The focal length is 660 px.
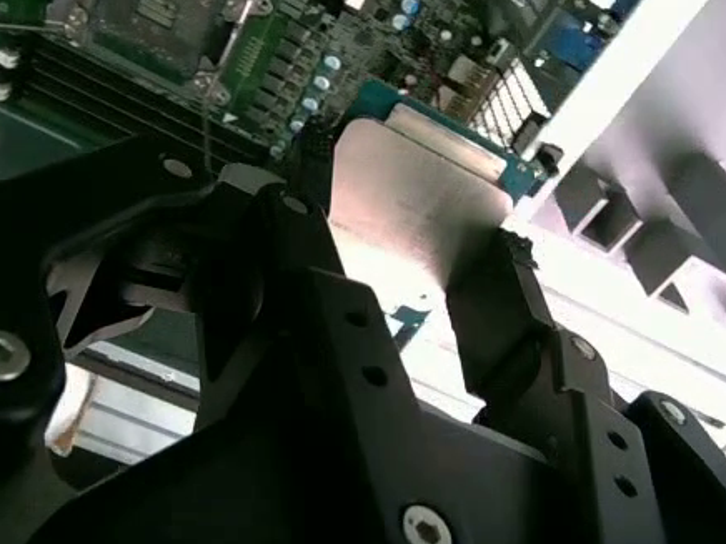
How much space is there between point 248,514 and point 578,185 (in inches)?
14.38

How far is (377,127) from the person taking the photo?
135mm

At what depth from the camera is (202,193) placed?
4.14 inches

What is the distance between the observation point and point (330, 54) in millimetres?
346

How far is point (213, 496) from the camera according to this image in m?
0.065

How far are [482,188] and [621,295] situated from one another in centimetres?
35.1

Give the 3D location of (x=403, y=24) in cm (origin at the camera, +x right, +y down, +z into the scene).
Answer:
(2.0, -12.5, 32.8)

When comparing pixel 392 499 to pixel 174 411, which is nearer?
pixel 392 499

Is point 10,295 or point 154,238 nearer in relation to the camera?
point 10,295

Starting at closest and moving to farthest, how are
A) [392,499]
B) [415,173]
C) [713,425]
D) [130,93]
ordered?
[392,499], [415,173], [130,93], [713,425]

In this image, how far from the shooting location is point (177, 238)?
0.332 feet

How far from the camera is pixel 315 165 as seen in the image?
13.0cm

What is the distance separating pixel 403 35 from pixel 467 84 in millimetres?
42

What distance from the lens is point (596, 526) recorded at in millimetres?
75

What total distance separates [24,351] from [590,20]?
0.217 m

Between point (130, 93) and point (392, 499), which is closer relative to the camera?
point (392, 499)

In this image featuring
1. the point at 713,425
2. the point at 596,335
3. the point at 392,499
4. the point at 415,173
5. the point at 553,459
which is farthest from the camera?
the point at 713,425

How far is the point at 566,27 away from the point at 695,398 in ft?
1.262

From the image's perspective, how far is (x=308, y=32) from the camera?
339 millimetres

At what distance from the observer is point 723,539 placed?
0.092 m

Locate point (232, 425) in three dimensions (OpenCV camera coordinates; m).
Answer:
(-0.015, 0.017, 0.074)

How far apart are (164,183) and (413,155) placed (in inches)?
2.27

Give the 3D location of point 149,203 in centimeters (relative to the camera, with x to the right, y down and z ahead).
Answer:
(-3.1, -1.0, 9.5)
